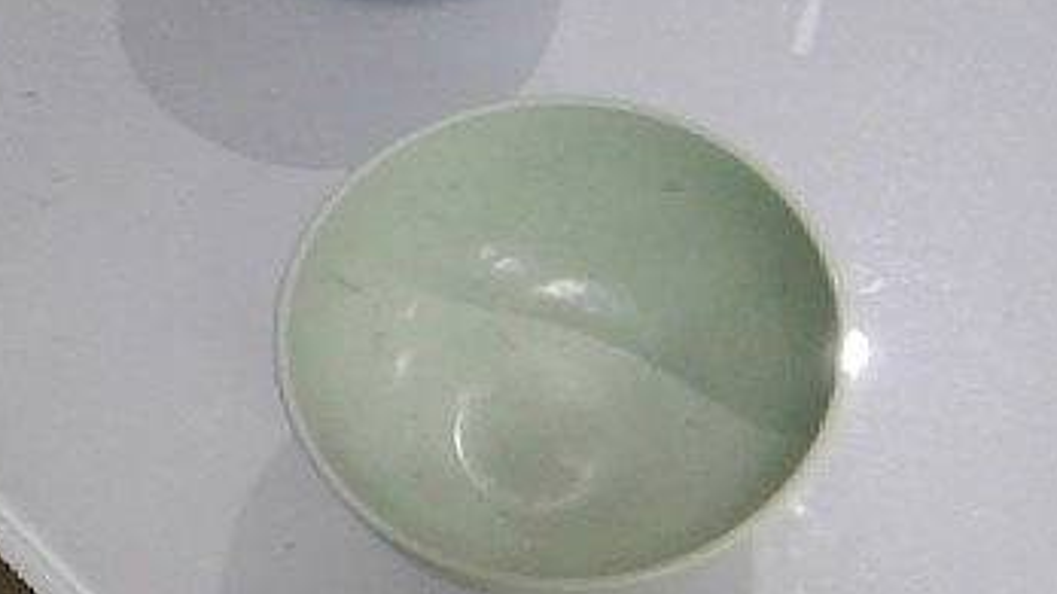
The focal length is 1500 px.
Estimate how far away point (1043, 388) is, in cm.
41.4
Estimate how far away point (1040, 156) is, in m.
0.447
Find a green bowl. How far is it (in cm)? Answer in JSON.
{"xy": [555, 351], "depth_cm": 39.5}
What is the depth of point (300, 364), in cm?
33.8
